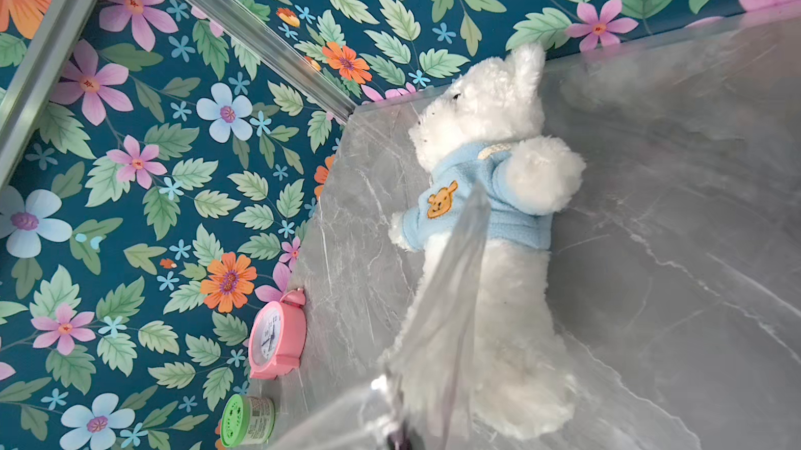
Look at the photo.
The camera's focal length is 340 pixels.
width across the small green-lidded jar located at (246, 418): 0.08 meters.
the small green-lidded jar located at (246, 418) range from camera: 0.50 meters.
